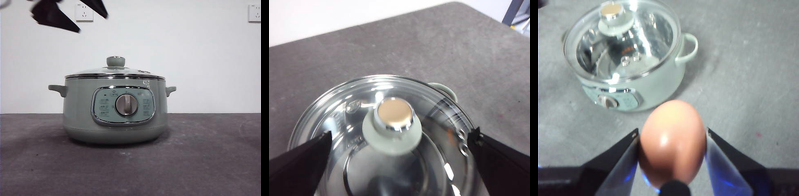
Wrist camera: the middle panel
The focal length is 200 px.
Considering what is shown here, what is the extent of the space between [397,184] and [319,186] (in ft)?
0.448

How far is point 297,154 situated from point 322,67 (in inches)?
19.76

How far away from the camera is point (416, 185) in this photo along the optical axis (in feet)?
1.110

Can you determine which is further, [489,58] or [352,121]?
[489,58]

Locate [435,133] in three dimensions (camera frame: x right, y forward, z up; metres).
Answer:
(0.062, 0.349, -0.060)

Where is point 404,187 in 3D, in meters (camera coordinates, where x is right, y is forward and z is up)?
(0.008, 0.336, -0.147)

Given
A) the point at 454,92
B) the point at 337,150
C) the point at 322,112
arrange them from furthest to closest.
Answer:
the point at 454,92 > the point at 337,150 > the point at 322,112

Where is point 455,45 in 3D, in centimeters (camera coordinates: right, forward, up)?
(19.4, 70.5, 18.3)

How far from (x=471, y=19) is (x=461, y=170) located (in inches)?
29.71

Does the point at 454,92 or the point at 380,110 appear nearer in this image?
the point at 380,110

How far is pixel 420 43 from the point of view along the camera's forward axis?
2.276 feet

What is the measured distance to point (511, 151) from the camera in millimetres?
99

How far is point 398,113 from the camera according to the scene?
231 mm

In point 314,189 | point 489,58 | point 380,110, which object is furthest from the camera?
point 489,58

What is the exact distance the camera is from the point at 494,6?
1.328 metres

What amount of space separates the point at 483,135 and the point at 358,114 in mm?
238

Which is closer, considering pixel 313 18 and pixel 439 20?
pixel 313 18

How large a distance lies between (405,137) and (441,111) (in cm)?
11.7

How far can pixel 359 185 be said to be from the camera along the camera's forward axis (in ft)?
1.061

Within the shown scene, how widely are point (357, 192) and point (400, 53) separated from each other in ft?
1.454

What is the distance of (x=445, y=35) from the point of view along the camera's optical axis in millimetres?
746

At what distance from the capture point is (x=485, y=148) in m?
0.111

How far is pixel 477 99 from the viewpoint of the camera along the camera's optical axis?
0.536m
